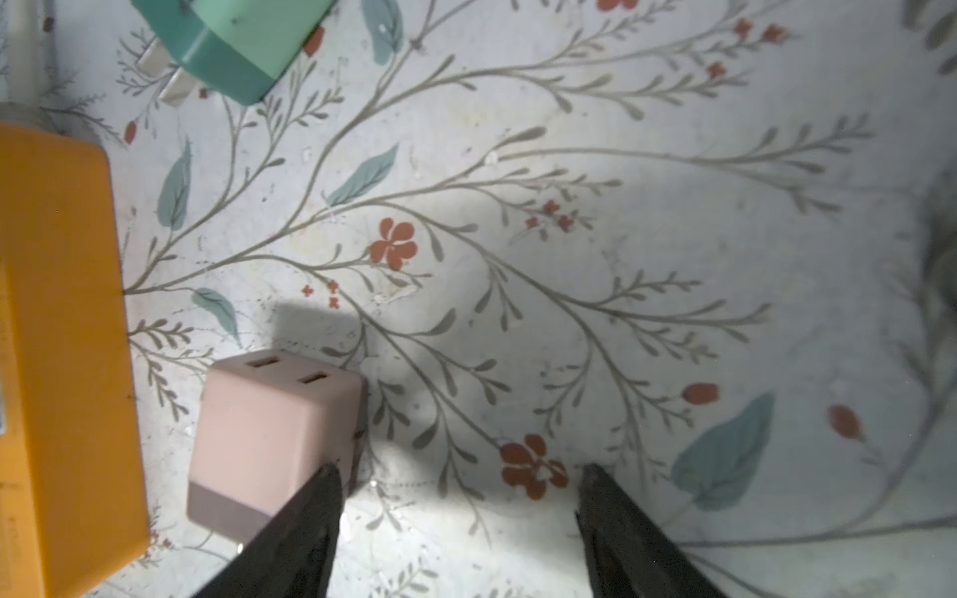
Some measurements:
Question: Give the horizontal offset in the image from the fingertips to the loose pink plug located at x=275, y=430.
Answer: left by 0.051 m

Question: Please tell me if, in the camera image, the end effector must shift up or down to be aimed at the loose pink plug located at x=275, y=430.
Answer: up

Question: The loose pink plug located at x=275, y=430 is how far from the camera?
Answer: 0.090 m

